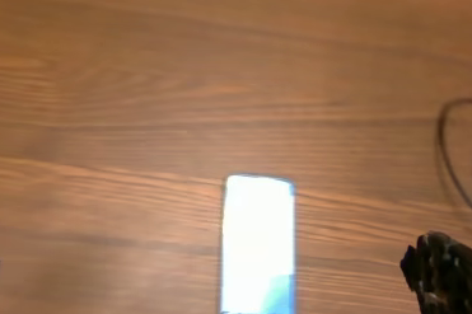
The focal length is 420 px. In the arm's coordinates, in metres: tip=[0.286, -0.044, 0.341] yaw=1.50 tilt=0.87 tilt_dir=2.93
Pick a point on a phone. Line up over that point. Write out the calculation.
Phone: pixel (258, 196)
Spot straight below the gripper: (127, 279)
Offset right in the picture: about 0.140 m
Offset up in the picture: about 0.088 m
Picture right, in the arm's axes = (cos(yaw), sin(yaw)) = (cos(1.50), sin(1.50)) = (0.071, 0.997)
Picture up, in the arm's axes = (-sin(yaw), cos(yaw)) = (-0.997, 0.071)
Move = offset right * picture right + offset up * picture up = 0.140 * (0.071, 0.997) + 0.088 * (-0.997, 0.071) = (-0.078, 0.146) m
New position = tip + move = (0.286, -0.044) + (-0.078, 0.146) = (0.208, 0.102) m
Distance to move = sqrt((-0.078)^2 + 0.146^2) = 0.166 m
Lined up before moving (within 0.02 m)? 0.166 >= 0.02, so no
